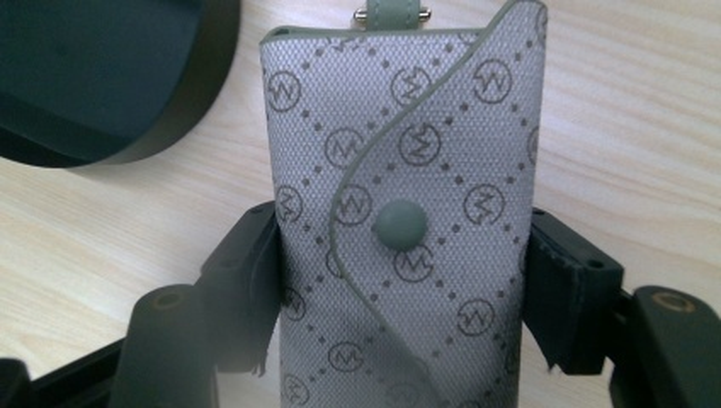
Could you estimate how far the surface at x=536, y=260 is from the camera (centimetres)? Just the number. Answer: 8.0
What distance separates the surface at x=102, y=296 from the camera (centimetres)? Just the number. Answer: 19.6
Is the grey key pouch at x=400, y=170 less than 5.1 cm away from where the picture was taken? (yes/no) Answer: no
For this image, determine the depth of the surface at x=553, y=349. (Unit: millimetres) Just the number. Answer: 75
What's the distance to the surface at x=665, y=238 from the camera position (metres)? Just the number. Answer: 0.155
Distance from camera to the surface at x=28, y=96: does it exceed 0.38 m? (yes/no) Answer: no
